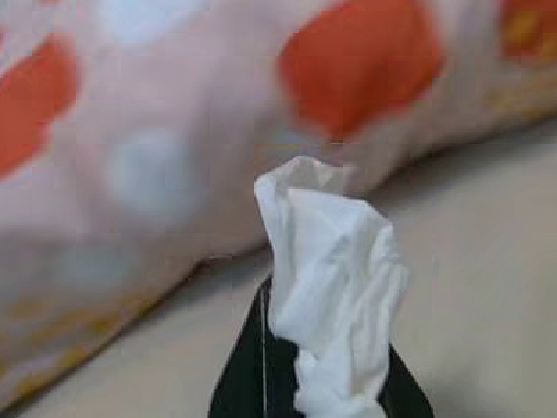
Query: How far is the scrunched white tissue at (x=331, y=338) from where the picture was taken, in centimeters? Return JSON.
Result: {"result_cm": 7.5}
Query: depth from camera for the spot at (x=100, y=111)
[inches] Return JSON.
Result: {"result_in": 7.5}
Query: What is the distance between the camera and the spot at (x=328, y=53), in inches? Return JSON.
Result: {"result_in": 7.2}
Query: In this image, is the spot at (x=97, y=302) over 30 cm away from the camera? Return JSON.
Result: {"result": false}
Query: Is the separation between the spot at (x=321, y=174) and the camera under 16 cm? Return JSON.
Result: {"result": true}
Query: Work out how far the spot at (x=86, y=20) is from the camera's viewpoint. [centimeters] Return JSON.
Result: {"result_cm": 19.0}
